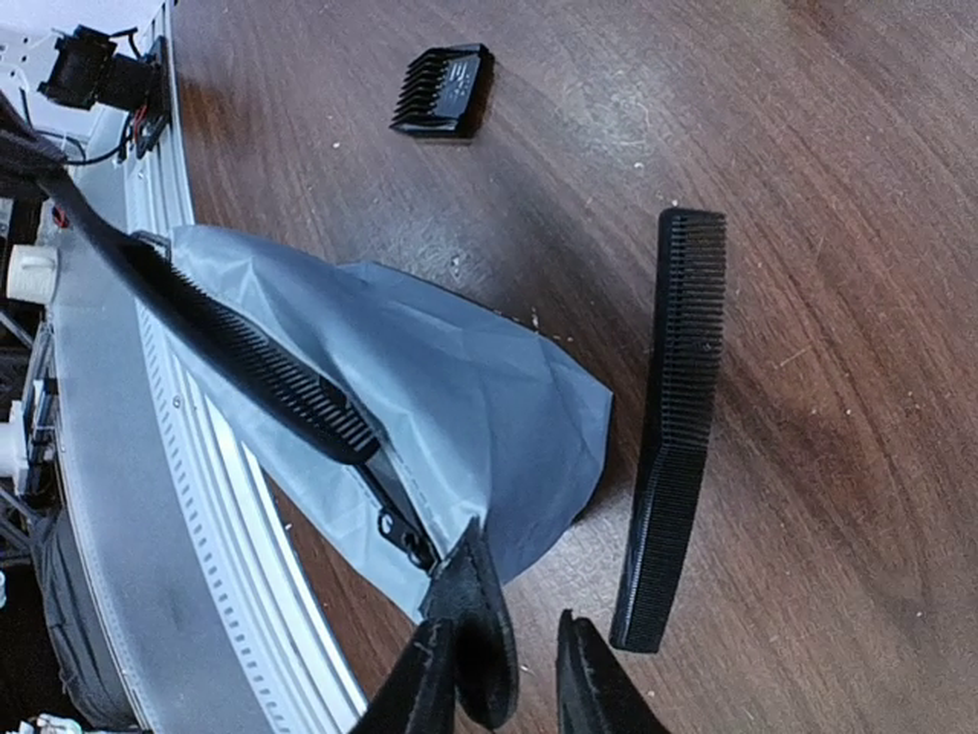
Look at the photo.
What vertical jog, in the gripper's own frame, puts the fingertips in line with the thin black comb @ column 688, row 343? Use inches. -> up by 0.9
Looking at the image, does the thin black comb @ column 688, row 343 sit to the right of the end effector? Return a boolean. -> True
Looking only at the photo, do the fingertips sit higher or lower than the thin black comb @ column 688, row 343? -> Lower
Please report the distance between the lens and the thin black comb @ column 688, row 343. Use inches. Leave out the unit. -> 7.0
